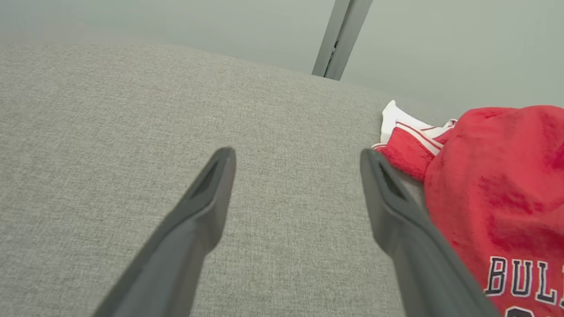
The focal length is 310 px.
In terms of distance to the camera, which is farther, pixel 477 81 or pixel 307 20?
pixel 477 81

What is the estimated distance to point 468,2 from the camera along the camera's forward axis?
2.152ft

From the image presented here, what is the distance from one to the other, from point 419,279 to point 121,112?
26.5 centimetres

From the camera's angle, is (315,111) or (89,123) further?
(315,111)

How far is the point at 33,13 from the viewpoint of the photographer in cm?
61.3

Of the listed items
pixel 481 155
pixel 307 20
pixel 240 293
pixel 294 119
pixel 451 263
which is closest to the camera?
pixel 451 263

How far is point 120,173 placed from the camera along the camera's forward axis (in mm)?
216

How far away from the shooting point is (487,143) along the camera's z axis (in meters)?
0.238

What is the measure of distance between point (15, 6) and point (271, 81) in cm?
61.4

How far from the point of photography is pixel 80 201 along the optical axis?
0.194 m

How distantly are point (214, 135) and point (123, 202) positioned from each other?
9.4cm

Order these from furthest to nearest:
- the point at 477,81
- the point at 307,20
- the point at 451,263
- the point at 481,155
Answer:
the point at 477,81
the point at 307,20
the point at 481,155
the point at 451,263

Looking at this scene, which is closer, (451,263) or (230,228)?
(451,263)

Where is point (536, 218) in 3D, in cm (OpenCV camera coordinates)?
(15.9, 3.8, 18.8)

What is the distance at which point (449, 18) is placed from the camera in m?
0.678

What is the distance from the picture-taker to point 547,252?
0.181 meters

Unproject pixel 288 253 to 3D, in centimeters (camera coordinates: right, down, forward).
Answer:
(0.4, 6.1, 20.2)

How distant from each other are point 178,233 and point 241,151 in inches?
7.50

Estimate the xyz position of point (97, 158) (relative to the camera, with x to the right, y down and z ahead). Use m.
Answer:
(-0.131, 0.000, 0.221)

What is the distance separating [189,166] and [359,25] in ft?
1.951

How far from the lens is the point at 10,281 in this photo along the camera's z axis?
15.5cm

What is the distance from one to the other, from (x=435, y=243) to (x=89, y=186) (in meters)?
0.208

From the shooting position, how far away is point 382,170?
93 millimetres
